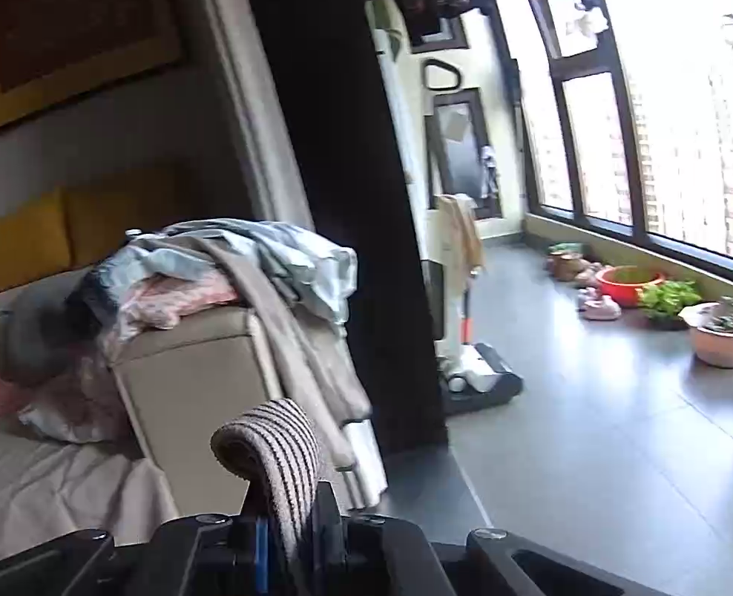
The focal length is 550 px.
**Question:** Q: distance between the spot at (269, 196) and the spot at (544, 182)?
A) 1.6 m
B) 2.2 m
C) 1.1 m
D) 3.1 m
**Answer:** D

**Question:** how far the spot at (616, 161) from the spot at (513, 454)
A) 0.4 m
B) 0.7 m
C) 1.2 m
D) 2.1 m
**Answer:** D

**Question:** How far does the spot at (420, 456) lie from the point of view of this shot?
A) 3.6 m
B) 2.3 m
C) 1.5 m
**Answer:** C

